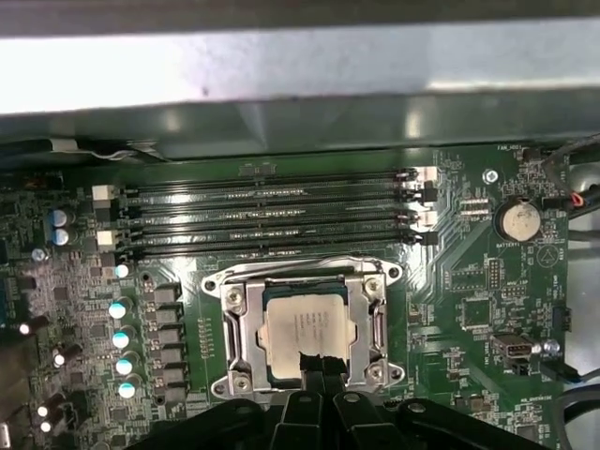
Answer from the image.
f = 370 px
depth of the cpu at (303, 323)
Tell me briefly. About 18.8 centimeters from the camera.
What's the distance to the point at (37, 398) from the camera position? Tell me briefly. It's about 19.2 centimeters away.
I'd like to know how much farther the point at (449, 212) is than the point at (199, 427) from where the camera is. Tell me briefly. by 9.8 centimeters
what is distance of the point at (396, 217) to the camera
Tell me briefly. 18.9 centimeters or so.
What depth does the camera see the point at (260, 258) at? Tell me briefly. Roughly 19.0 centimeters from the viewpoint.
